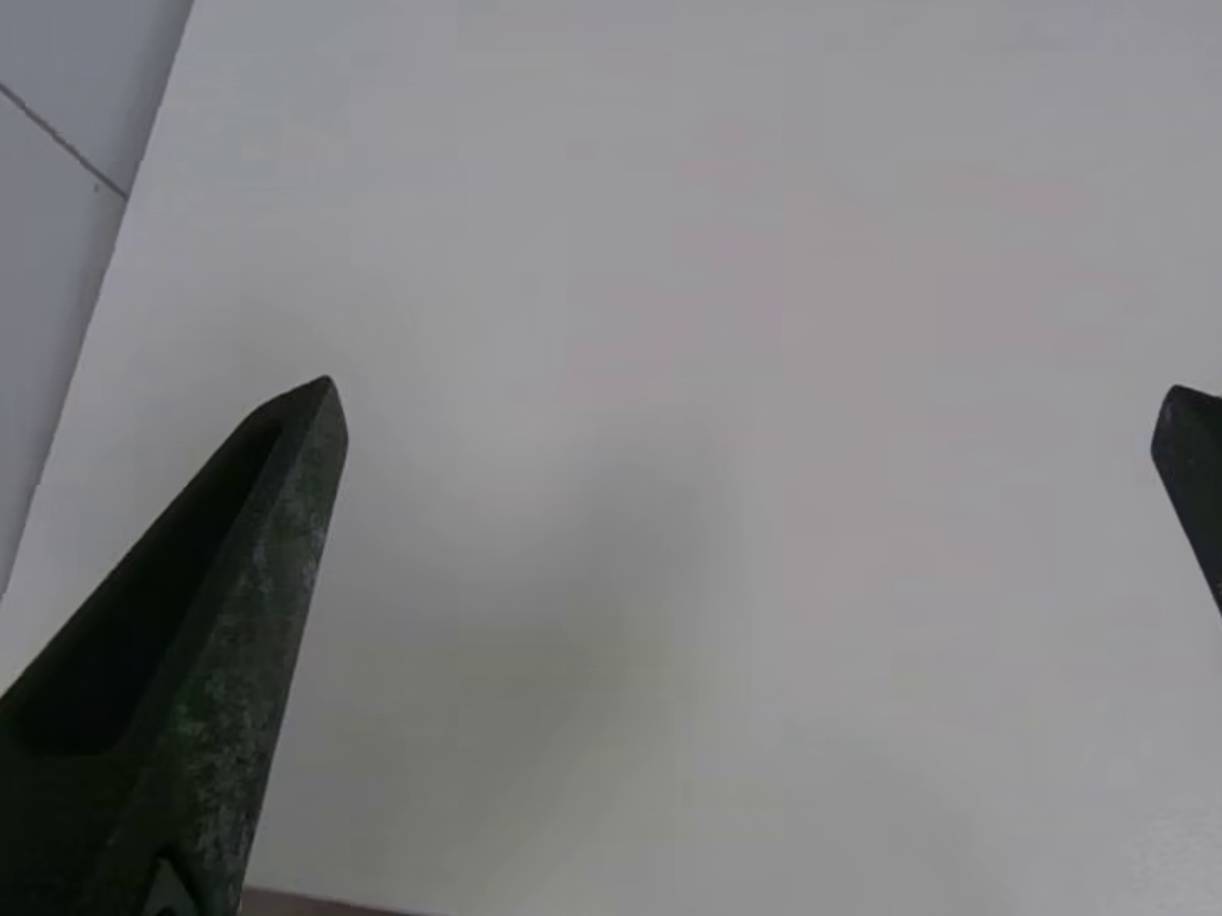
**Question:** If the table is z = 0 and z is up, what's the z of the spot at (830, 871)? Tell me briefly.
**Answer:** The spot at (830, 871) is 0.0cm above the table.

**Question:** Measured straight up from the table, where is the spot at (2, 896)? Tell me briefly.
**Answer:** Relative to the table, the height of the spot at (2, 896) is 21.5cm.

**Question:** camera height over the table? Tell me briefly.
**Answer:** The lens's height over the table is 27.8cm.

